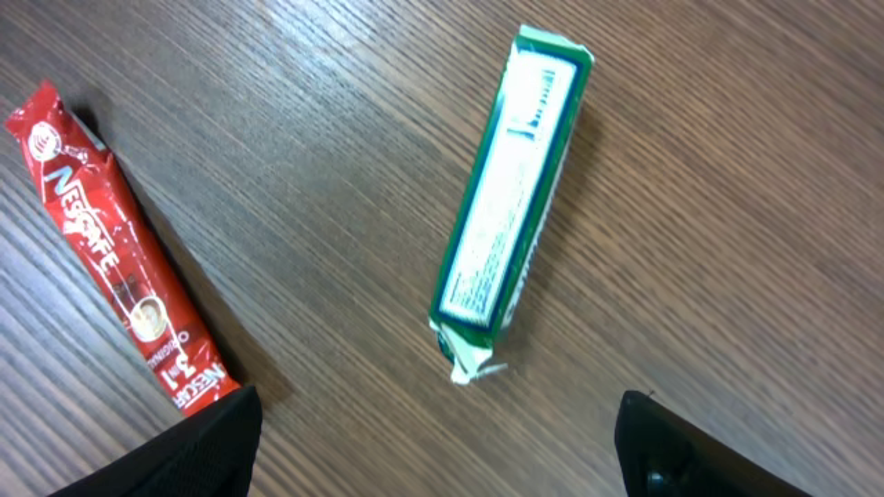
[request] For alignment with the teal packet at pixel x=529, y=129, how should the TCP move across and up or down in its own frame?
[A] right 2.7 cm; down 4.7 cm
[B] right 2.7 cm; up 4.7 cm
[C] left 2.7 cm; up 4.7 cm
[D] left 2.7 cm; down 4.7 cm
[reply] B
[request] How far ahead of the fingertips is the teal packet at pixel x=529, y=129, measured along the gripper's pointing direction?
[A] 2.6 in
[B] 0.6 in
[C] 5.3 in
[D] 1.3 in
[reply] A
